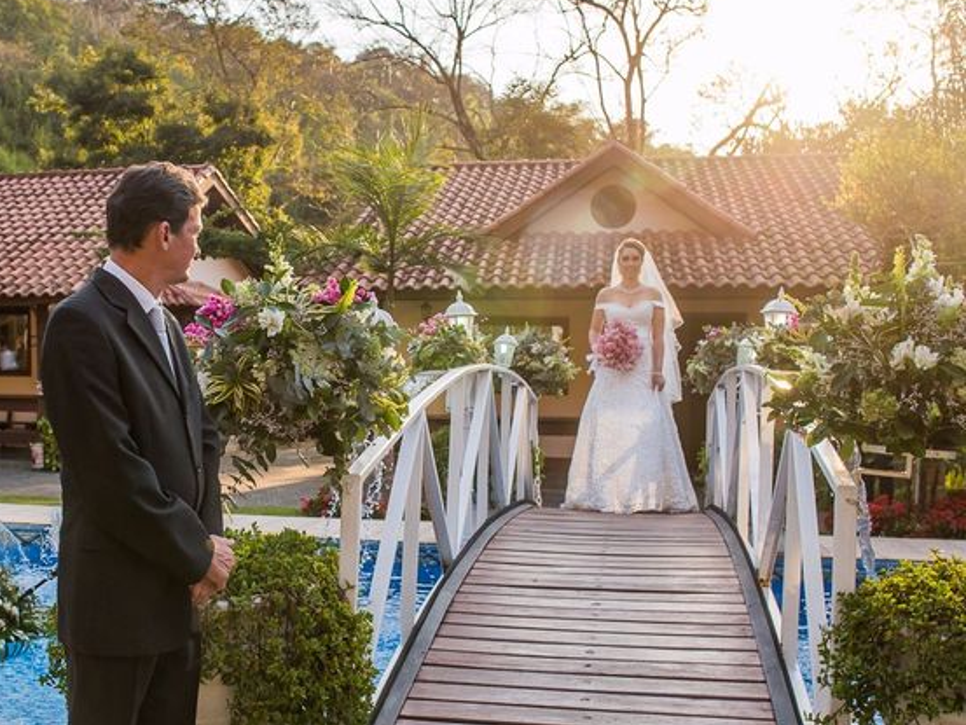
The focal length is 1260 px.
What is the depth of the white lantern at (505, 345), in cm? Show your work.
Edge pixels: (509, 328), (499, 366)
True size ≈ 37.2 cm
Size in pixels = sqrt((509 - 499)^2 + (366 - 328)^2) = 39 px
Depth = focal length * true size / size in pixels = 1260 * 37.2 / 39 = 1201.8 cm
